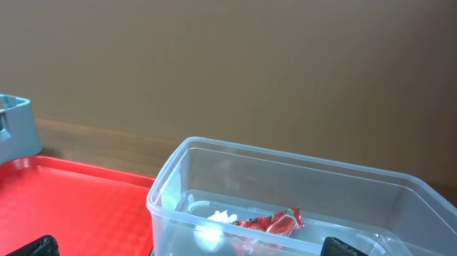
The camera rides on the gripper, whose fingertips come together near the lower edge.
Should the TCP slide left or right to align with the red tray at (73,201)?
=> left
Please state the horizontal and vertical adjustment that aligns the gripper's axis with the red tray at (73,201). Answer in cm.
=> 17 centimeters to the left; 16 centimeters down
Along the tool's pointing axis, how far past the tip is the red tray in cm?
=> approx. 26 centimeters
